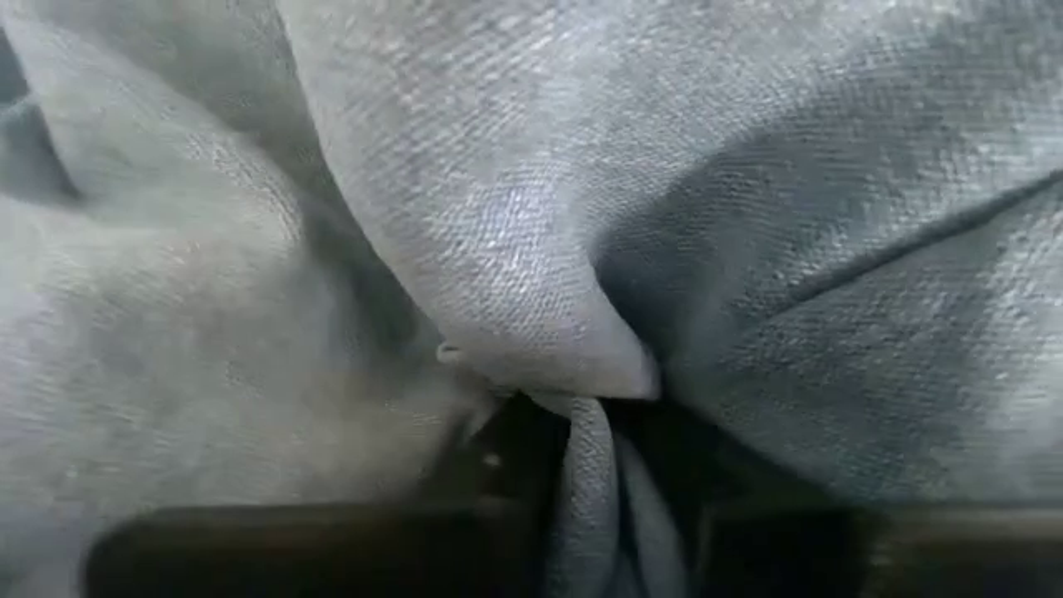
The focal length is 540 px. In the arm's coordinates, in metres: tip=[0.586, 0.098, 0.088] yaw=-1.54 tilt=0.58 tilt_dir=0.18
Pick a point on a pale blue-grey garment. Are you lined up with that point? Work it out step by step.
Pale blue-grey garment: at (585, 436)
Where the gripper would land: (594, 391)
Offset right in the image ≈ -0.001 m
Offset up in the image ≈ -0.008 m
Image right, in the arm's axes = (cos(yaw), sin(yaw)) = (cos(-1.54), sin(-1.54)) = (0.031, -1.000)
Image up, in the arm's axes = (-sin(yaw), cos(yaw)) = (1.000, 0.031)
Move = offset right × image right + offset up × image up = -0.001 × (0.031, -1.000) + (-0.008) × (1.000, 0.031) = (-0.008, 0.001) m
Target = tip + move = (0.586, 0.098) + (-0.008, 0.001) = (0.578, 0.099) m
Length of the move = √((-0.008)² + 0.001²) = 0.008 m
Lined up (within 0.02 m)? 0.008 < 0.02, so yes
